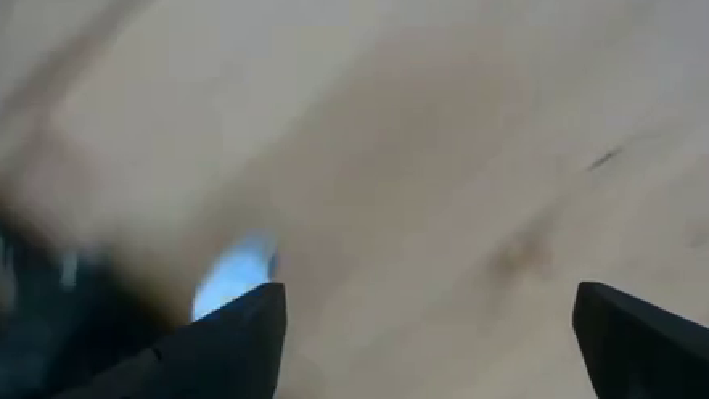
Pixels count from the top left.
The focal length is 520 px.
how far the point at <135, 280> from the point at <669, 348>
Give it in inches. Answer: It comes to 12.1 inches.
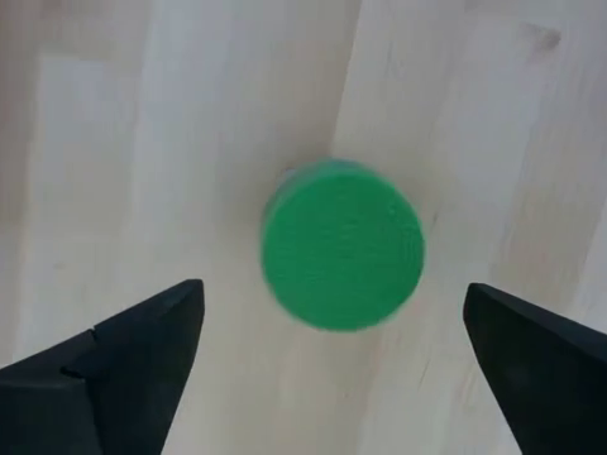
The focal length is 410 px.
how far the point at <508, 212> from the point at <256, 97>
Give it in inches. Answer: It comes to 5.4 inches.
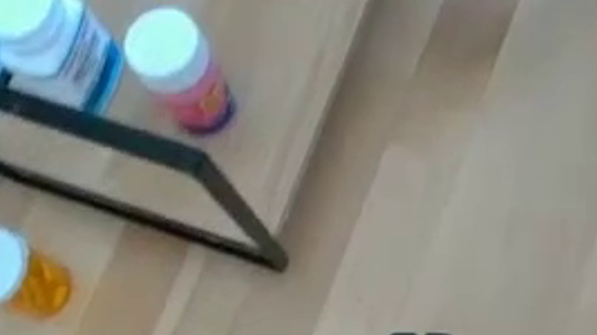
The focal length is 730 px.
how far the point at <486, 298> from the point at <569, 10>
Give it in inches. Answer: It comes to 8.0 inches.
